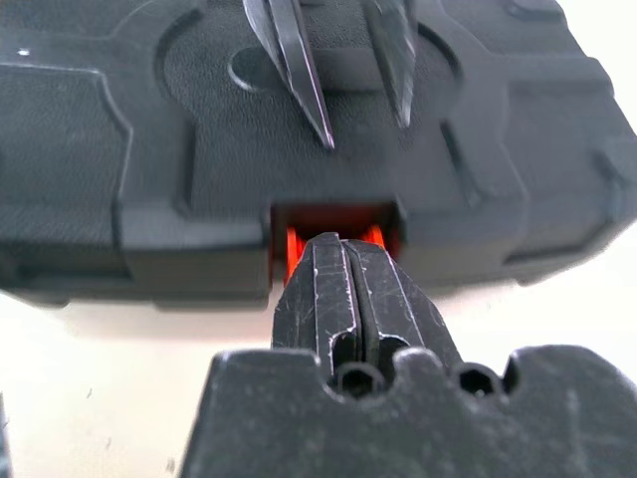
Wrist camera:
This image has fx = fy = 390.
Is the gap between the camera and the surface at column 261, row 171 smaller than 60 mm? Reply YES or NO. NO.
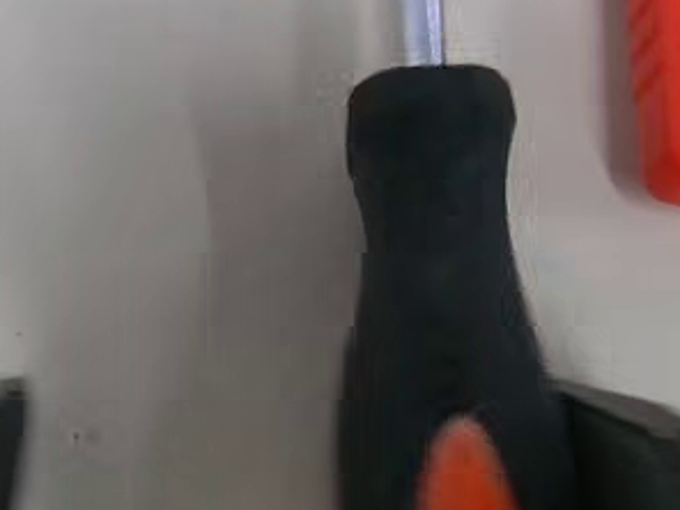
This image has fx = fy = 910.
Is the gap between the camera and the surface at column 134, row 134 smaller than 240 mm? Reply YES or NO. YES.
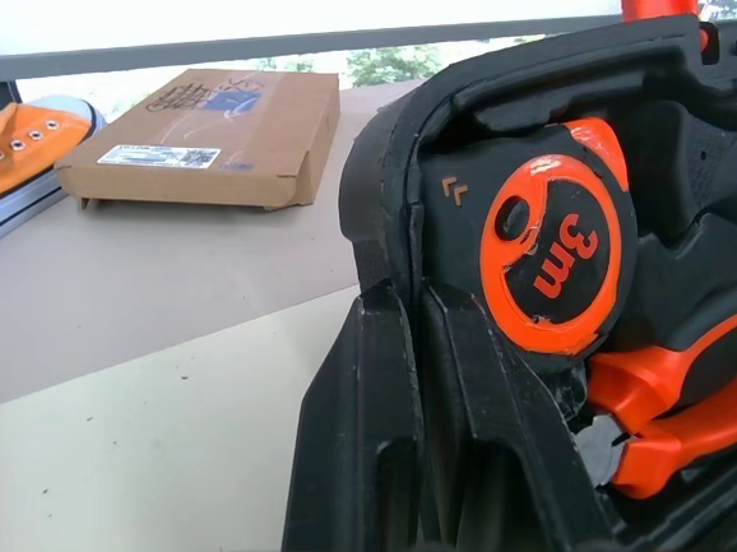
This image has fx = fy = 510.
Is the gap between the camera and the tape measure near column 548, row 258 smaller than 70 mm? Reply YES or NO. NO.
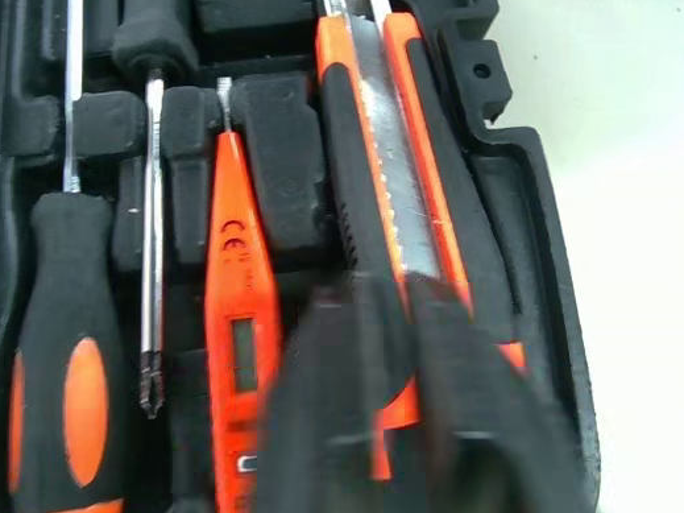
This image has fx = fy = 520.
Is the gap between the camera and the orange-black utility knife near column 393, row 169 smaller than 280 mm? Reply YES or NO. YES.
